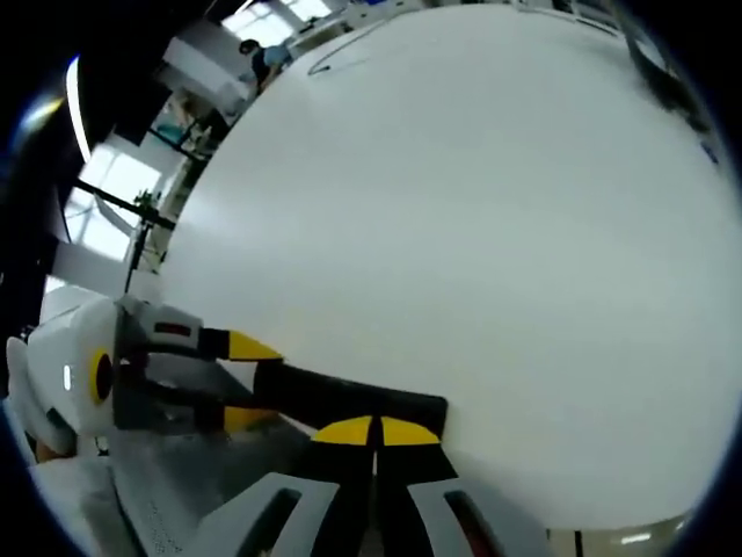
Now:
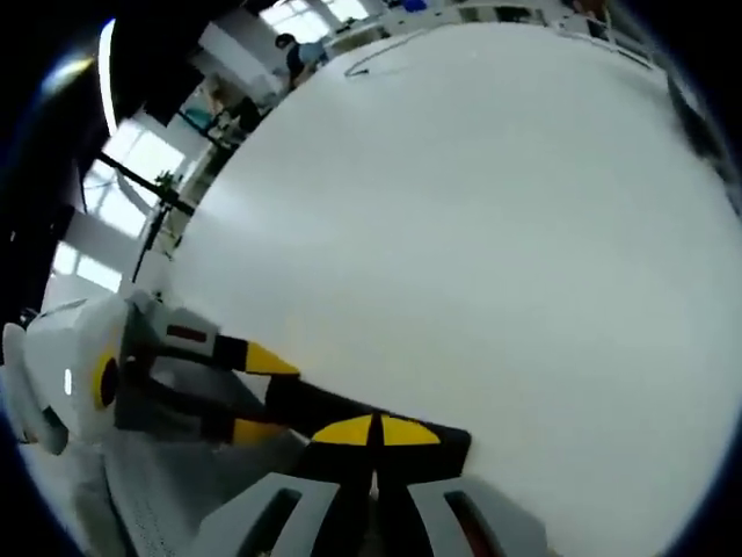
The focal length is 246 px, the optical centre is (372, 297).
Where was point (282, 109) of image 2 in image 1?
[250, 115]
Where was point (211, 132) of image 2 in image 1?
[184, 146]
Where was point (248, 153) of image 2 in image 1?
[222, 160]
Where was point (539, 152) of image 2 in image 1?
[496, 121]
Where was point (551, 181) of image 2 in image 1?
[509, 146]
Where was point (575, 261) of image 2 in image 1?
[539, 218]
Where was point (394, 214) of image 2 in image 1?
[359, 196]
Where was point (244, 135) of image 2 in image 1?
[215, 144]
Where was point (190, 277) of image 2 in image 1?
[177, 287]
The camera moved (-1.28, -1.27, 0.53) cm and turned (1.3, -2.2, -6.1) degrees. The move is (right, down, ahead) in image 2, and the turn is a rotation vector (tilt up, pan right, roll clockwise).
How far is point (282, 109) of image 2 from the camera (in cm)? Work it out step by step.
Same point in image 1: (250, 115)
Lens distortion: too large to triangulate
Depth by eye ≈ 57.3 cm
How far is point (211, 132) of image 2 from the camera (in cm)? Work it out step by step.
Same point in image 1: (184, 146)
Lens distortion: too large to triangulate
Depth by eye ≈ 129.8 cm
